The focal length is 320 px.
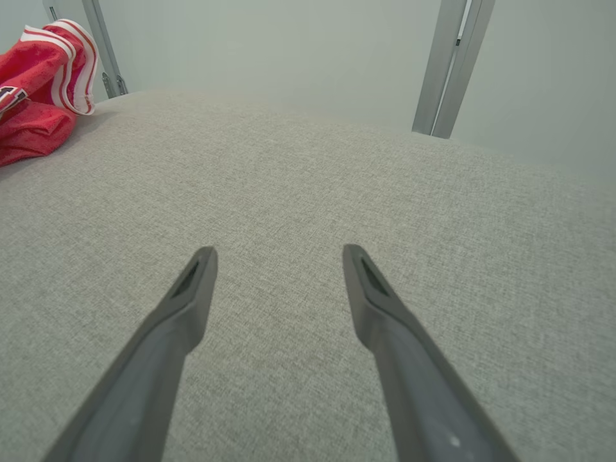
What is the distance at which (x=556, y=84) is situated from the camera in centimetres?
50.5

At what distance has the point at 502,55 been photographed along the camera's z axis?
517 millimetres

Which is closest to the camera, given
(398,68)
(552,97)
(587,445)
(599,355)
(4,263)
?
(587,445)

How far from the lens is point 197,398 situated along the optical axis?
0.130 meters

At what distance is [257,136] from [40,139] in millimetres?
217

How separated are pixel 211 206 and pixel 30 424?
0.505 feet

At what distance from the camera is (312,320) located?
15.8cm

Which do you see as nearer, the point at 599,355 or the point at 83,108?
the point at 599,355

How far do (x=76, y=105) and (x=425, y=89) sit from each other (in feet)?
1.826

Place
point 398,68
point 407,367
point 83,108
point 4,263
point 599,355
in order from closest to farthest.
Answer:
point 407,367, point 599,355, point 4,263, point 83,108, point 398,68

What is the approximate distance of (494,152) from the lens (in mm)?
323

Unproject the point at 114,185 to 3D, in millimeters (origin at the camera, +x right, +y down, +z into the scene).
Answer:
(-160, -38, 245)

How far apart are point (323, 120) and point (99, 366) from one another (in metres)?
0.306

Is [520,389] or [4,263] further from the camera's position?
[4,263]

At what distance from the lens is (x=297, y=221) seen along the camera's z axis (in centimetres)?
21.3

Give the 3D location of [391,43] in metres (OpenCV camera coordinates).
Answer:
(0.147, -0.333, 0.579)

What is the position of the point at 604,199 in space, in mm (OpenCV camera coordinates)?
(215, -23, 250)

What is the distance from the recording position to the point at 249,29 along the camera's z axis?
27.02 inches

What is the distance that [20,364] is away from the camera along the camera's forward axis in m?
0.139

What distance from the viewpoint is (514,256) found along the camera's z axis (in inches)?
7.71

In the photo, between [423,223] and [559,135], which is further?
[559,135]

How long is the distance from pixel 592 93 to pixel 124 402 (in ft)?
2.181

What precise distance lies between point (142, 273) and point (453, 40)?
0.591 meters
